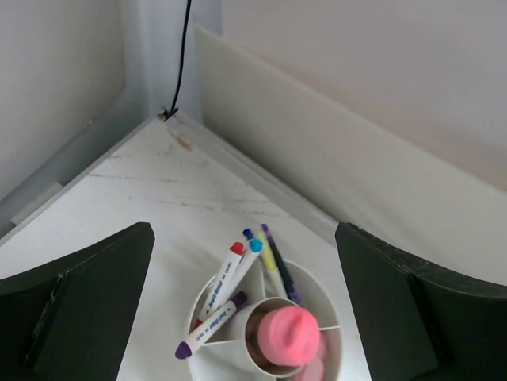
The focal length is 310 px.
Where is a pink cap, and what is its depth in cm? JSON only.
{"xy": [287, 332], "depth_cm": 22.4}
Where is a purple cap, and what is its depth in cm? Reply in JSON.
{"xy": [184, 352], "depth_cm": 24.0}
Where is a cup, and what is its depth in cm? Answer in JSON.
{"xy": [240, 357], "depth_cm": 27.3}
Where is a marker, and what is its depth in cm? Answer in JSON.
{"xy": [200, 335], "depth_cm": 26.0}
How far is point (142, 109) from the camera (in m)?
0.606
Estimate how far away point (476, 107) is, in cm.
27.2
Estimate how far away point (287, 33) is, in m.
0.338
